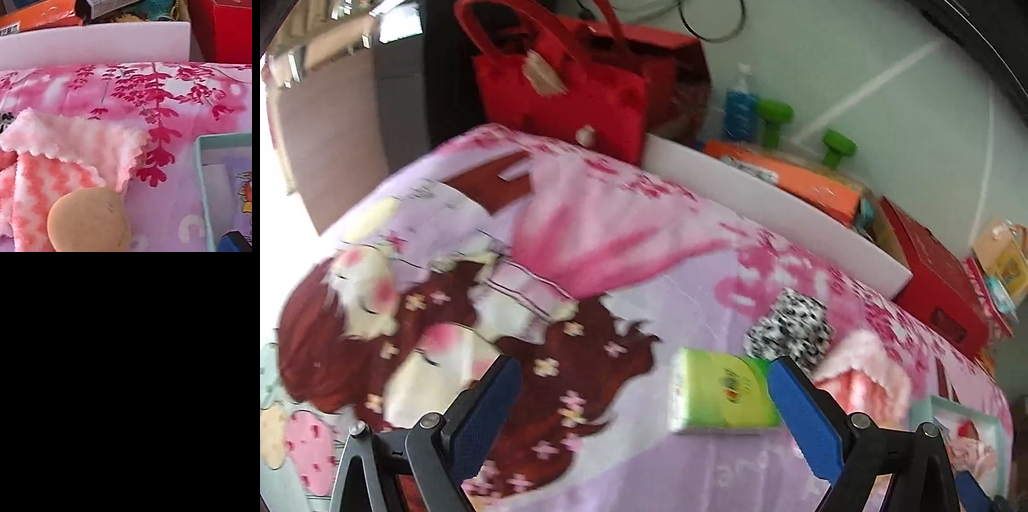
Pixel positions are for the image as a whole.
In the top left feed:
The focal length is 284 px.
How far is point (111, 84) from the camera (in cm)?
30.0
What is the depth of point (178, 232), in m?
0.178
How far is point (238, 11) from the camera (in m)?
0.332
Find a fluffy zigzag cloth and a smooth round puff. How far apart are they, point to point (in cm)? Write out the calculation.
Fluffy zigzag cloth: pixel (56, 165), depth ≈ 19.6 cm
Smooth round puff: pixel (88, 227), depth ≈ 16.2 cm
Gap across the image ≈ 4.2 cm
Depth gap = 19.6 − 16.2 = 3.4 cm
Total distance = √(gap across the image² + depth gap²) = √(4.2² + 3.4²) = 5.4 cm
